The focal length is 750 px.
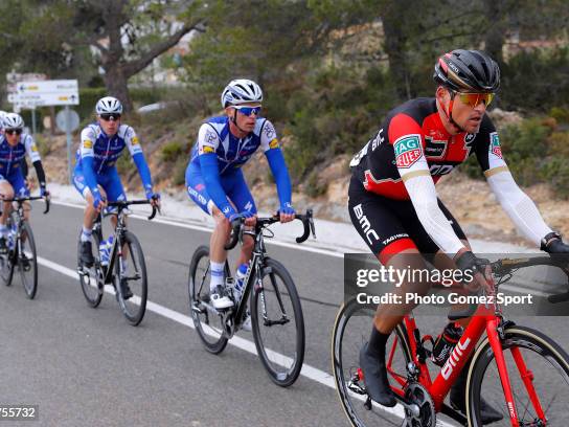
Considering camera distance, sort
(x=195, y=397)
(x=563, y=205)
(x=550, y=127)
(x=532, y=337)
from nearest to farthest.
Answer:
(x=532, y=337)
(x=195, y=397)
(x=563, y=205)
(x=550, y=127)

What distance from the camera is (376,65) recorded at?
55.9 feet

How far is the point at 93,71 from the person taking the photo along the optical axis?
1630 inches

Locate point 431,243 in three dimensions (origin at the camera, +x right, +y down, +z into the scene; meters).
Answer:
(0.81, 0.17, 4.15)

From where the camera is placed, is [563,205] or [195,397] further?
[563,205]

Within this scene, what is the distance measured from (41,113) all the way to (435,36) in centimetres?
3369

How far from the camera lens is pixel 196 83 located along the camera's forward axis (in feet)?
80.3

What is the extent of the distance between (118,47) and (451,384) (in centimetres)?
2566

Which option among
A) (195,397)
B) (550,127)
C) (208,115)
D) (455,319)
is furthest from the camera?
(208,115)

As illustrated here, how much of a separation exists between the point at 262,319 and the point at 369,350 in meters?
1.56

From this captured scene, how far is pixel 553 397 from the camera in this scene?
10.2ft

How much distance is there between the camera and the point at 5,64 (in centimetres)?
2786

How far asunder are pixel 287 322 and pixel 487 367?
7.07ft

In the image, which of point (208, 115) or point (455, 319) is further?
point (208, 115)

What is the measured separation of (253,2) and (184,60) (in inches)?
285

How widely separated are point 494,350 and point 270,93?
1693 cm

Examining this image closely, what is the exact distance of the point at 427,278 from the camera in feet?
12.3

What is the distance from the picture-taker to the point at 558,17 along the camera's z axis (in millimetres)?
14118

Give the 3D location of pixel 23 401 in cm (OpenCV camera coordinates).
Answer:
(-179, 128, 513)

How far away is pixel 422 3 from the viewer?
554 inches

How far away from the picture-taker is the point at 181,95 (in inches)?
996

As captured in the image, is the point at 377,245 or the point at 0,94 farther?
the point at 0,94

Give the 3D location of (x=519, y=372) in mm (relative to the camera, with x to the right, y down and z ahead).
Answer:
(978, 660, 3114)
